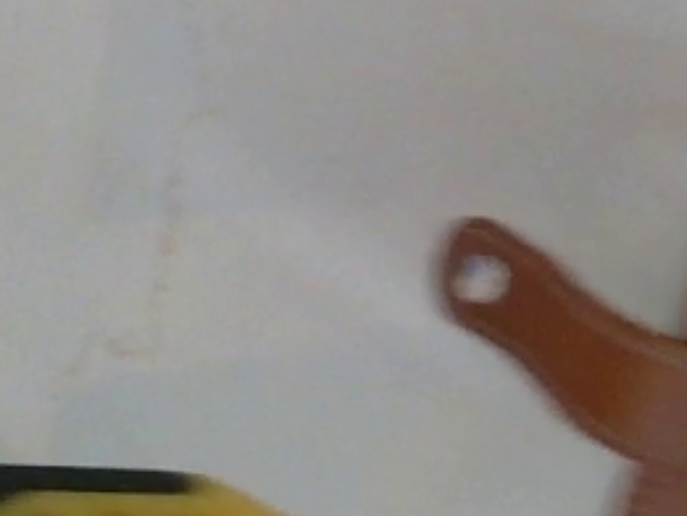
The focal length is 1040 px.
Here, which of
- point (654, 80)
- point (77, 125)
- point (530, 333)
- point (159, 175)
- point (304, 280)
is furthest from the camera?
point (77, 125)

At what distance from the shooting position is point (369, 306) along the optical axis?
29.2 centimetres

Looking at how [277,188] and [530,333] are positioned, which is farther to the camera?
[277,188]

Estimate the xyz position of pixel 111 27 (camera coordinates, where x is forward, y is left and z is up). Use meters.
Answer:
(0.393, 0.086, 0.086)

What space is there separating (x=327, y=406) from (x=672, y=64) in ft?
0.483

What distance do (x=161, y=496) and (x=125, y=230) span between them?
0.242m

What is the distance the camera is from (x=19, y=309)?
0.468 meters

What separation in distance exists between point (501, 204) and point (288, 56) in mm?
95

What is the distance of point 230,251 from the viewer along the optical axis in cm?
34.3

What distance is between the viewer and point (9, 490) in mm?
162

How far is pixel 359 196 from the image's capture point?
29.3 centimetres

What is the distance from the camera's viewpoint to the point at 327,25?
299 mm

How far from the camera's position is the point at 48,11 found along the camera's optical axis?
43.1 cm

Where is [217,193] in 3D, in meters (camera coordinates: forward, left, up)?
(0.346, 0.041, 0.021)

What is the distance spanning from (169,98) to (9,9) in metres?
0.136

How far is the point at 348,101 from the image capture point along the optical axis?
294 mm

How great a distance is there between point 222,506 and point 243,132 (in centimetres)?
18.9

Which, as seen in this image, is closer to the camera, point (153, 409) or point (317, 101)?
point (317, 101)

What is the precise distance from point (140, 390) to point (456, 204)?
0.578 ft

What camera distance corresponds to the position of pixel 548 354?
172mm

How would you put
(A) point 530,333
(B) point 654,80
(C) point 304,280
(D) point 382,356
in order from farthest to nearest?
1. (C) point 304,280
2. (D) point 382,356
3. (B) point 654,80
4. (A) point 530,333

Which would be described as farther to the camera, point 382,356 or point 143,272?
point 143,272

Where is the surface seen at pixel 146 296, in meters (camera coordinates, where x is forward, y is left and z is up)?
(0.386, 0.072, -0.014)
